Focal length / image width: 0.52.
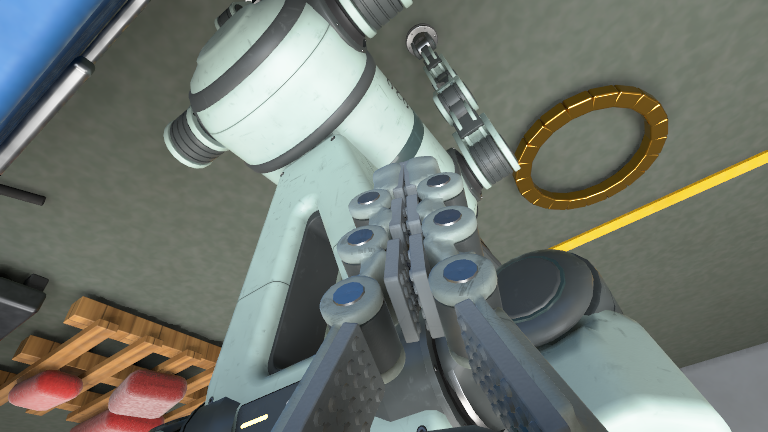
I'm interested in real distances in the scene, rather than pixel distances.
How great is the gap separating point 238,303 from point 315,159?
0.687 ft

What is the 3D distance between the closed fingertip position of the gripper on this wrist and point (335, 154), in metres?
0.40

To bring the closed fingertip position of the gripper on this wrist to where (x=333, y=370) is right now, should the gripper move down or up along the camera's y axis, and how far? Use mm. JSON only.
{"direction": "down", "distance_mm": 33}

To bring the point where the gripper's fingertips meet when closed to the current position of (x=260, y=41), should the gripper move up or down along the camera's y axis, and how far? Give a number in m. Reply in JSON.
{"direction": "up", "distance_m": 0.208}

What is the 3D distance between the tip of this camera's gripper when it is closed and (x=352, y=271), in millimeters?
44

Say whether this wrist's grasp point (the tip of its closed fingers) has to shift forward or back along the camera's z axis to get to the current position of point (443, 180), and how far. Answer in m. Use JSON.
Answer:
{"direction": "back", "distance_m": 0.019}

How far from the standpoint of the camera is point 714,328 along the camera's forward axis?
2.89m

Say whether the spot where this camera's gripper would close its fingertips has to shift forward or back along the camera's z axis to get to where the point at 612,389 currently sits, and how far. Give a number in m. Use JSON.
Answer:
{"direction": "forward", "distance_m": 0.044}

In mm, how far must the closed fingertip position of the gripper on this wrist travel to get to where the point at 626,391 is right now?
138

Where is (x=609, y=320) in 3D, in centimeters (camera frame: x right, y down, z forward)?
(12.9, 6.0, 23.5)

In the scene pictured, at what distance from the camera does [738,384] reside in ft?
10.31

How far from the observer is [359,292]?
94mm

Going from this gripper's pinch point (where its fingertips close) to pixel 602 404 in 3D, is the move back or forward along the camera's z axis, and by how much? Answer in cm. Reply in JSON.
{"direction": "forward", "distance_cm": 4.1}

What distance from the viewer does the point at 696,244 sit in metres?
2.10

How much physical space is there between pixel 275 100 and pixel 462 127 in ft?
1.34

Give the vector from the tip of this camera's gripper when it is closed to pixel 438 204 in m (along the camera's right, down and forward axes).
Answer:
(0.006, 0.000, -0.026)

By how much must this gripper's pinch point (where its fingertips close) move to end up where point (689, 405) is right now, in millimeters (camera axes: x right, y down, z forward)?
(128, 89, 36)

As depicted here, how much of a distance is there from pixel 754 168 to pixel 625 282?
0.84 m

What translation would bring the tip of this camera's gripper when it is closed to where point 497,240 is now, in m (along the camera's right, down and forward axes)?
(0.522, 0.119, 1.774)

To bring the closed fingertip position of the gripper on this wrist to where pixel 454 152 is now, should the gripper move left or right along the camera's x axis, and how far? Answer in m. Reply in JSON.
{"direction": "right", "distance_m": 0.127}
